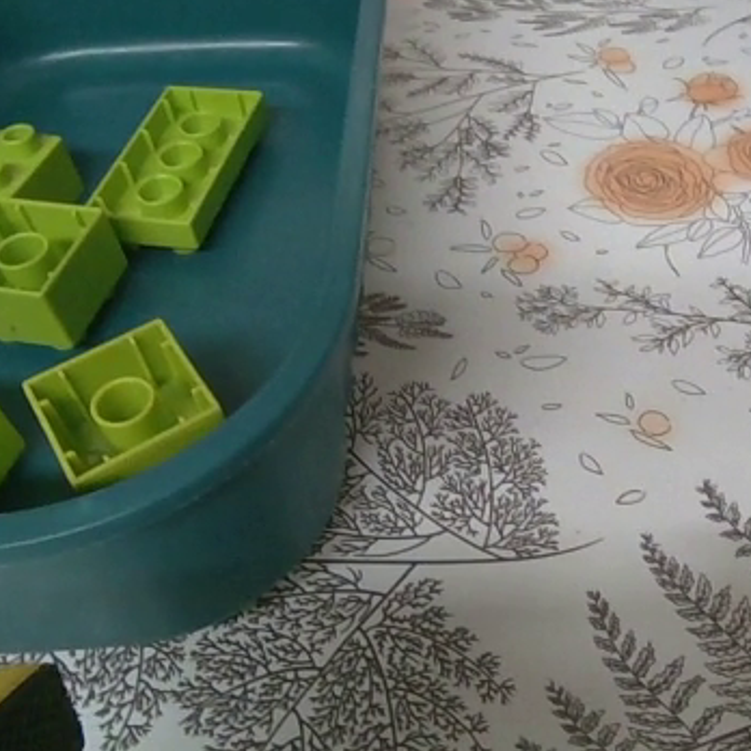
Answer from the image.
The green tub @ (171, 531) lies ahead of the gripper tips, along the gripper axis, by 3.5 centimeters.
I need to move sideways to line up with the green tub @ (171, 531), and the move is 4.7 centimeters to the left.
